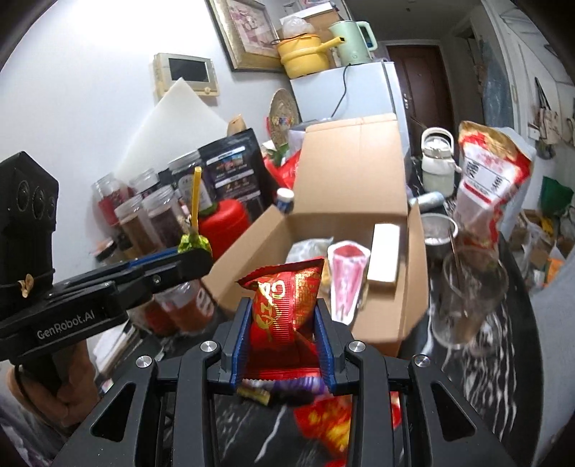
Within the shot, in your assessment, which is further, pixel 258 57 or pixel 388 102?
pixel 388 102

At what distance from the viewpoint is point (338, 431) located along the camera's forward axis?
15.4cm

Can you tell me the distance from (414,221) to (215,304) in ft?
1.218

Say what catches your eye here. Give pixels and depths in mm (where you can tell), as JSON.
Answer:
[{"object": "metal cup", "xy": [440, 234], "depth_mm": 355}, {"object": "glass", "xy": [467, 295]}, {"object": "large red-and-gold bag", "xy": [489, 172]}, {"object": "white kettle", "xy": [437, 162], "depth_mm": 436}, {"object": "white fridge", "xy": [359, 93], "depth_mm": 774}, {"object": "red snack packet", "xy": [284, 305], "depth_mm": 102}]

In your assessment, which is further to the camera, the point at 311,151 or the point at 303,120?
the point at 303,120

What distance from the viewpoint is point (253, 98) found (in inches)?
30.30

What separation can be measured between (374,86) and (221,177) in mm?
817

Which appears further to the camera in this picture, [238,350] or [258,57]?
[258,57]

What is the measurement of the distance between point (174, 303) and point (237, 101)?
735 mm

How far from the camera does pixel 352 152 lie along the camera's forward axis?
0.410 meters

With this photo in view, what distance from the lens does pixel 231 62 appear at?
2.050 ft

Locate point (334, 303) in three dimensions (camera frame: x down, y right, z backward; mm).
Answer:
(80, 71, -293)

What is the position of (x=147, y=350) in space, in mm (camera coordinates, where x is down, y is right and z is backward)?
(199, -257, -329)

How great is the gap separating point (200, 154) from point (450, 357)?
56.0cm

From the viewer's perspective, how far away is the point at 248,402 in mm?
233

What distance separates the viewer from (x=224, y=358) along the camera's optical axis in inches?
2.81

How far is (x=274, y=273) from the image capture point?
12.1 cm

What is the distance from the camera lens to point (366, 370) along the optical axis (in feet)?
0.205
